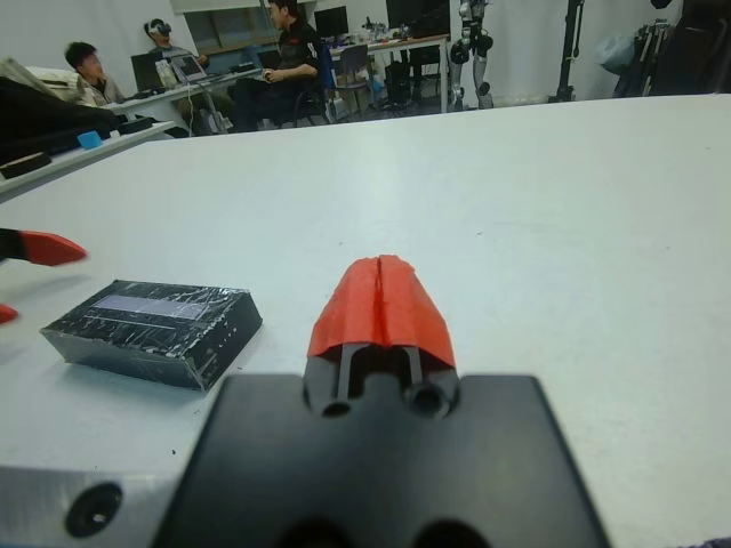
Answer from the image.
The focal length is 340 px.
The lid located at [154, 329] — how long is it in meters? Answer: 0.122
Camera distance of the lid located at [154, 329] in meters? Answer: 0.183
